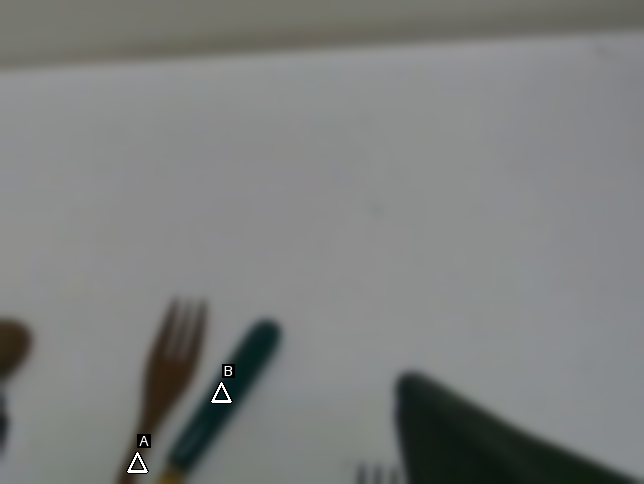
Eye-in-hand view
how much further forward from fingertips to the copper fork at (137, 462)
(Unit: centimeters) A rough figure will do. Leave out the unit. 5
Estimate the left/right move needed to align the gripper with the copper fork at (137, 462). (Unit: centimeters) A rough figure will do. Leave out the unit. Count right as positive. -3
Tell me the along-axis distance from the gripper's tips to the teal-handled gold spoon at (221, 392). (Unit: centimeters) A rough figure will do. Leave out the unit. 8
